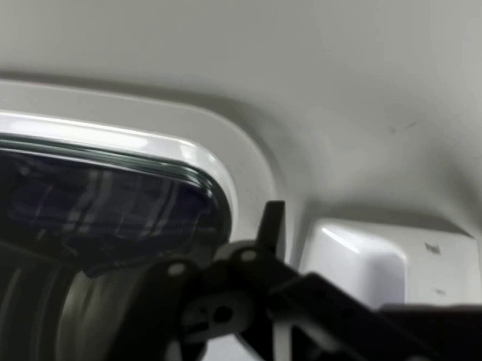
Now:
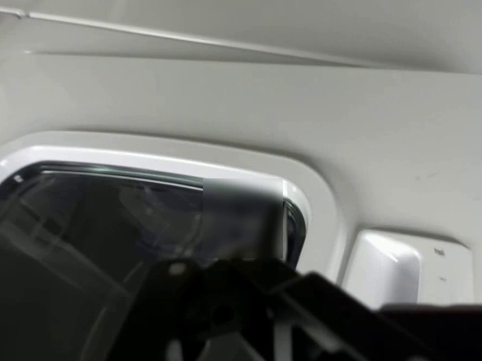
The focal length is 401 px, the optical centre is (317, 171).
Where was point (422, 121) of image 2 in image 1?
[385, 38]
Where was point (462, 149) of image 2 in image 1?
[441, 73]
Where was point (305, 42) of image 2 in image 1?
out of view
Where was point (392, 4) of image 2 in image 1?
out of view
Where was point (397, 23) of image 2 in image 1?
out of view
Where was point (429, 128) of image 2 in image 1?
[395, 47]
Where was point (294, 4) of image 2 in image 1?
out of view
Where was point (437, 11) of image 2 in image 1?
out of view
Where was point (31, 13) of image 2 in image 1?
out of view
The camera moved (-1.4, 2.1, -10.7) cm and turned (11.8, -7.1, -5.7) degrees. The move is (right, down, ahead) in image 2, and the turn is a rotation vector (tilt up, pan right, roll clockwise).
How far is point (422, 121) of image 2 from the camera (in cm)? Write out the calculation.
In image 1: (385, 38)
Lens distortion: small
Corrected for the turn = (385, 38) rotated by (-11.8, 7.1, 5.7) degrees = (442, 132)
Parallax in x = 442 - 422 = 20 px
Pixels from centre = 442 - 317 = 125 px
Depth = (focal length * move right - pixels from centre * move ahead) / parallax = (401 * (-1.4) - 125 * (-10.7)) / 20 = (-561.4 - (-1337.5)) / 20 = 776.1 / 20 = 38.8 cm
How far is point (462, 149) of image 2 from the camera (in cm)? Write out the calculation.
In image 1: (441, 73)
Lens distortion: small
Corrected for the turn = (441, 73) rotated by (-11.8, 7.1, 5.7) degrees = (499, 170)
Parallax in x = 499 - 462 = 37 px
Pixels from centre = 499 - 317 = 182 px
Depth = (focal length * move right - pixels from centre * move ahead) / parallax = (401 * (-1.4) - 182 * (-10.7)) / 37 = (-561.4 - (-1947.4)) / 37 = 1386 / 37 = 37.5 cm
